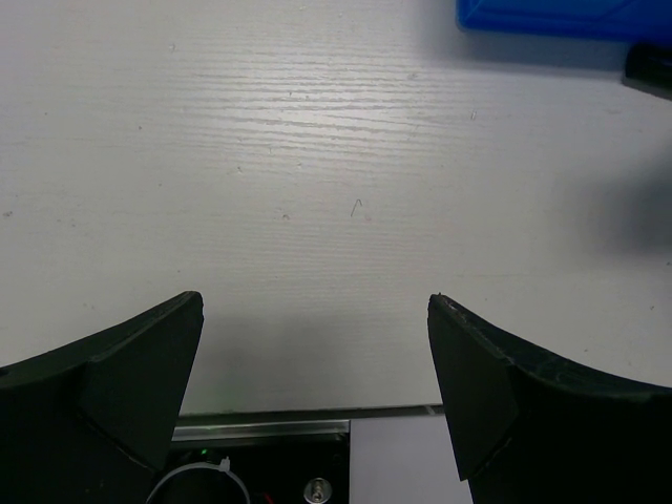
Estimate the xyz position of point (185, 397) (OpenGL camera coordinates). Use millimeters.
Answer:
(-97, -96, -278)

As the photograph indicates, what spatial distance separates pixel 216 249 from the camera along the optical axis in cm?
26.8

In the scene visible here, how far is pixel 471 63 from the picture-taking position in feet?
0.891

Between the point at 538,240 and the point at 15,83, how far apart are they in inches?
13.88

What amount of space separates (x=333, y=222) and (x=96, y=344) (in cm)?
19.4

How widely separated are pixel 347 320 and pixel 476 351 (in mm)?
185

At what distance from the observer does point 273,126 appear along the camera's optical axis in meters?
0.263

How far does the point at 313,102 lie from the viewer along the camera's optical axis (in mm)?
264

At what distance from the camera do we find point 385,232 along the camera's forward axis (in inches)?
10.97

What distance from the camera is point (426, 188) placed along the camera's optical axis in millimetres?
278

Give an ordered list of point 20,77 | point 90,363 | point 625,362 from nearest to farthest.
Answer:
point 90,363, point 20,77, point 625,362

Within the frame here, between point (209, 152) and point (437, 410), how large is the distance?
238mm

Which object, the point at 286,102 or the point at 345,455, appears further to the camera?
the point at 345,455

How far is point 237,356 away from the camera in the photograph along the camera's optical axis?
0.278m

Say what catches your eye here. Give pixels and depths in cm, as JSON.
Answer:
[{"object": "base plate", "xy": [264, 431], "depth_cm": 28.3}]

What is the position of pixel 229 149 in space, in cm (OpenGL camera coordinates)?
(-6.3, 6.8, -26.2)

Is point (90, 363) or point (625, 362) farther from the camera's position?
point (625, 362)

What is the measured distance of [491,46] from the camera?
272mm
